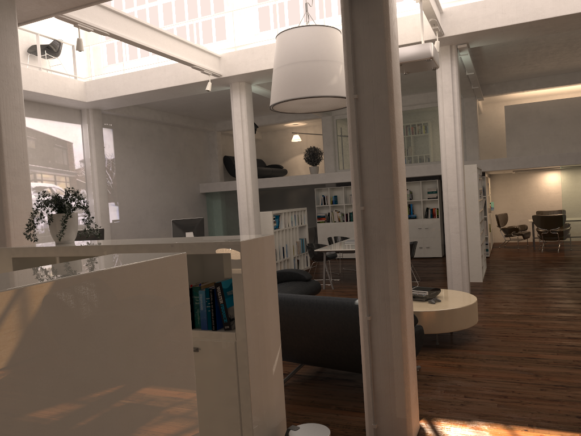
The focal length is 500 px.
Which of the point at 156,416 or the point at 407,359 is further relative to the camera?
the point at 407,359

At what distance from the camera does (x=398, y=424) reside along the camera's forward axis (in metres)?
4.32

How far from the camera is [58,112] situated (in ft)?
43.2

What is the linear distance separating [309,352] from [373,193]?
215 cm

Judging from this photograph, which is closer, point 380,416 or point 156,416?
point 156,416

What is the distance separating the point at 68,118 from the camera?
13.5 m

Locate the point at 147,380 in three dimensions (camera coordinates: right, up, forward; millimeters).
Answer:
(-723, -818, 2539)

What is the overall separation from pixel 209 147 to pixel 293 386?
589 inches

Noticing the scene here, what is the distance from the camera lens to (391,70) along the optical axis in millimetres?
4192

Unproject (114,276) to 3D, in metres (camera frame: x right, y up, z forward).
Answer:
(-0.83, -0.27, 2.37)

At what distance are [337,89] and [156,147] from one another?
34.9ft

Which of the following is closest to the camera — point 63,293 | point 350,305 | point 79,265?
point 63,293

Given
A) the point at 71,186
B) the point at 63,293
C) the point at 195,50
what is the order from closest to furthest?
the point at 63,293 < the point at 195,50 < the point at 71,186

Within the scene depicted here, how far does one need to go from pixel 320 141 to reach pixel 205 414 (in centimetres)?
1909

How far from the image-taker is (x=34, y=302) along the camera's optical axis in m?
1.96

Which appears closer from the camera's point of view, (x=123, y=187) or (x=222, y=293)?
(x=222, y=293)

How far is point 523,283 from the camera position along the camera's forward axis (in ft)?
36.3

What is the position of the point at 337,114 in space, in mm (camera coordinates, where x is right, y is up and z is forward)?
(1635, 3616, 17573)

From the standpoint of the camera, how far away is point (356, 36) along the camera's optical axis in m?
4.26

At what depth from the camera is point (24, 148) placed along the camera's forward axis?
252 inches

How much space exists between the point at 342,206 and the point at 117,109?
7961 mm

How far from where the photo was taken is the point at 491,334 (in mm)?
7441

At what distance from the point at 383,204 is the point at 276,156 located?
18924mm
